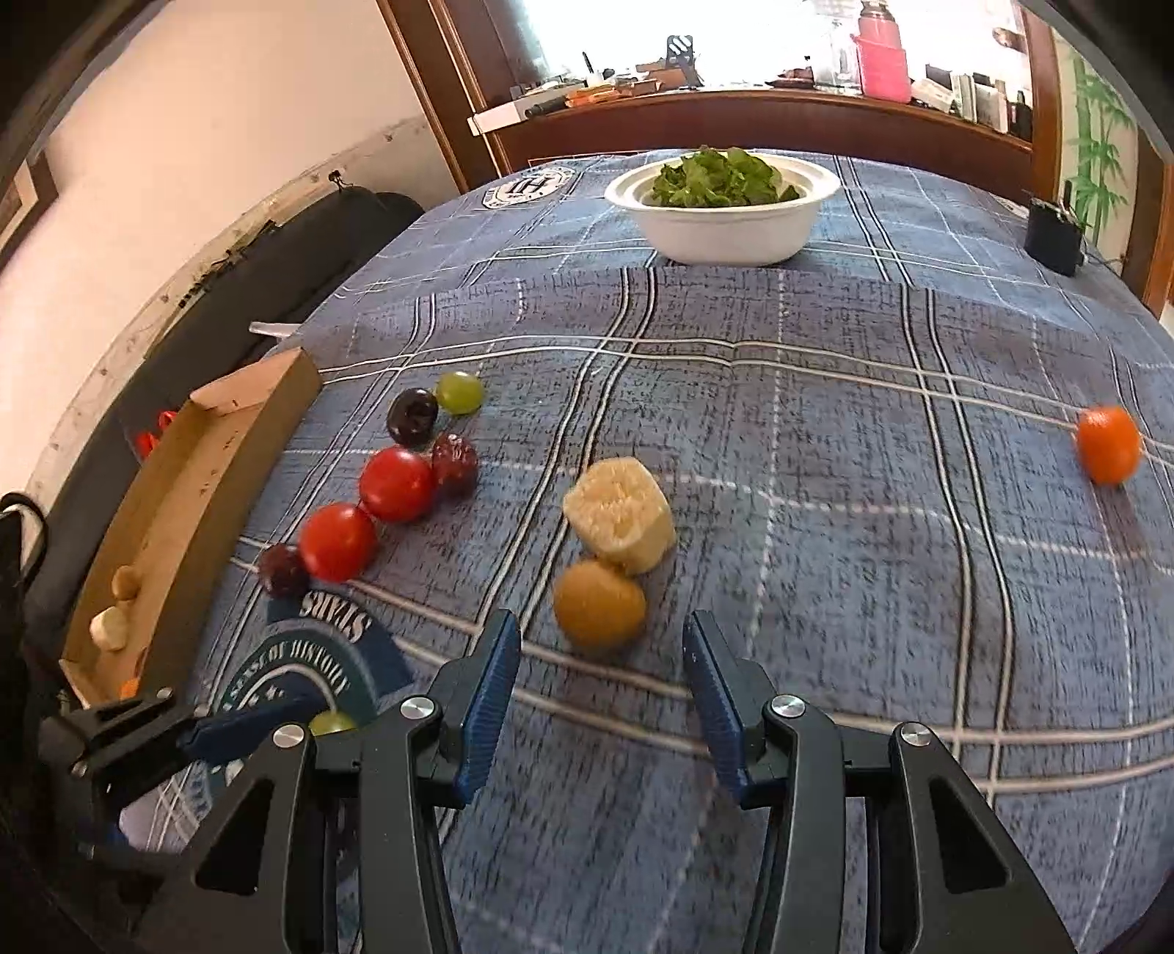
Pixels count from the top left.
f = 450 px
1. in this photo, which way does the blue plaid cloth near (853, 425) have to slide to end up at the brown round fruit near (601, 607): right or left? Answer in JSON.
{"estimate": "left"}
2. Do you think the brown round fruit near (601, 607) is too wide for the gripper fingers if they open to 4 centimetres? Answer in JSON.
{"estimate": false}
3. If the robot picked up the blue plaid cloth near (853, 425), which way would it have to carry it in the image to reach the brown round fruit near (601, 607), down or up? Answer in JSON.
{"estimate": "down"}
